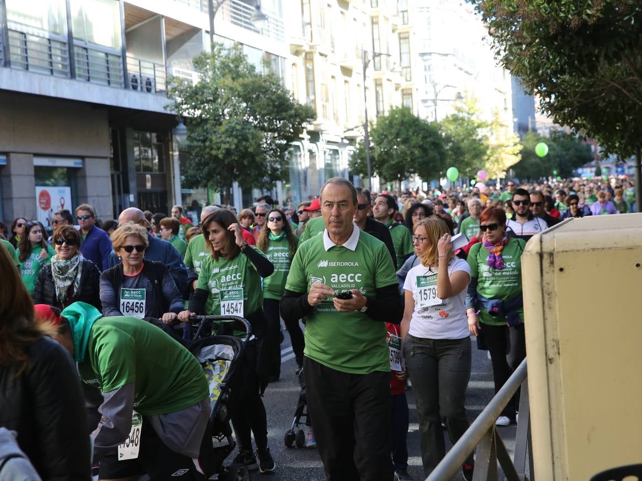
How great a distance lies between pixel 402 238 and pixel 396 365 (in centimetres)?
308

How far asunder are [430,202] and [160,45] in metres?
16.5

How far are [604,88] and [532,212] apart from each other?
7.43m

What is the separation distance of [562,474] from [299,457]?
4525 millimetres

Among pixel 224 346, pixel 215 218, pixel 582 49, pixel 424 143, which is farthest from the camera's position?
pixel 424 143

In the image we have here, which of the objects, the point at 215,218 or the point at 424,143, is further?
the point at 424,143

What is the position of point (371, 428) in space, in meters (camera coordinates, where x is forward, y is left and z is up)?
(4.70, -0.27, -0.99)

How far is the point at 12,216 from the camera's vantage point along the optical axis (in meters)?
22.8

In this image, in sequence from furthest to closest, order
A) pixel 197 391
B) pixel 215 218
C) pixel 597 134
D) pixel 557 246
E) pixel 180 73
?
pixel 180 73
pixel 597 134
pixel 215 218
pixel 197 391
pixel 557 246

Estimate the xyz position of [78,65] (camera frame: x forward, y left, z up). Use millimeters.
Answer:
(25009, 6757, 4891)

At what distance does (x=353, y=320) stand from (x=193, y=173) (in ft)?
77.8

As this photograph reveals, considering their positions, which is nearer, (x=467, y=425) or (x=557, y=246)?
(x=557, y=246)

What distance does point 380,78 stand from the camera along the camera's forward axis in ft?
206

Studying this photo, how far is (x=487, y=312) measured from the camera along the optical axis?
25.1 feet

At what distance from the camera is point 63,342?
11.9 feet

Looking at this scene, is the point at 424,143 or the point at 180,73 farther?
the point at 424,143

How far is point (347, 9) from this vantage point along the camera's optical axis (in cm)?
5448

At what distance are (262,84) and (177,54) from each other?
20.4 feet

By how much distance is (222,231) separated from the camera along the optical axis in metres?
7.25

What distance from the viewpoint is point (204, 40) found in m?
33.0

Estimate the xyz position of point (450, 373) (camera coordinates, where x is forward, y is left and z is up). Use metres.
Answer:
(5.98, -0.87, -0.90)

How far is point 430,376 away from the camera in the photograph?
6084mm

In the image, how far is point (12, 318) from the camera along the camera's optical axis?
2468 mm
